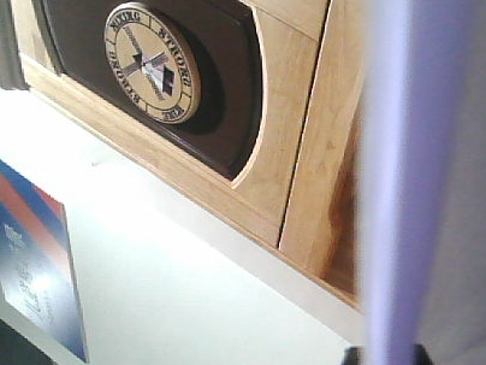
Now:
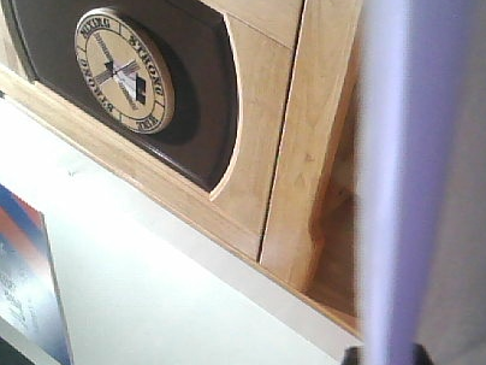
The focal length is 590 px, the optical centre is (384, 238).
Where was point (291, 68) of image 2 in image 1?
[316, 58]
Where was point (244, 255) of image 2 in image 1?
[264, 242]
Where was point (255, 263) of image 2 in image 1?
[275, 249]
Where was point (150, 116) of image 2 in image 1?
[177, 106]
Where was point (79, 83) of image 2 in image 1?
[107, 75]
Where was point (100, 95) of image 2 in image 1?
[127, 87]
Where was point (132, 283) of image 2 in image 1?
[151, 272]
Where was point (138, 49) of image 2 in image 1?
[167, 42]
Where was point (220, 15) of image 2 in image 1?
[249, 8]
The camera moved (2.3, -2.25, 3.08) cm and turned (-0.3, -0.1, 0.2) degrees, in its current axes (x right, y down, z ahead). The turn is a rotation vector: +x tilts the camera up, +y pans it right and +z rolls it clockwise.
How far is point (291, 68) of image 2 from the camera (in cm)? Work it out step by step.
Match in image 1: (316, 58)
Lens distortion: small
Corrected for the turn = (316, 58) rotated by (0.3, 0.1, -0.2) degrees = (316, 55)
Shift in x = 316 - 291 = 25 px
Pixels from centre = 316 - 384 = -68 px
Depth = (focal length * move right - pixels from centre * move ahead) / shift = (590 * 2.3 - (-68) * 3.08) / 25 = (1357 - (-209.44)) / 25 = 1566.44 / 25 = 62.7 cm
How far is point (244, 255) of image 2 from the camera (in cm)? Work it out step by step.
Match in image 1: (264, 242)
Lens distortion: small
Corrected for the turn = (264, 242) rotated by (0.3, 0.1, -0.2) degrees = (265, 239)
Shift in x = 265 - 244 = 21 px
Pixels from centre = 265 - 384 = -119 px
Depth = (focal length * move right - pixels from centre * move ahead) / shift = (590 * 2.3 - (-119) * 3.08) / 21 = (1357 - (-366.52)) / 21 = 1723.52 / 21 = 82.1 cm
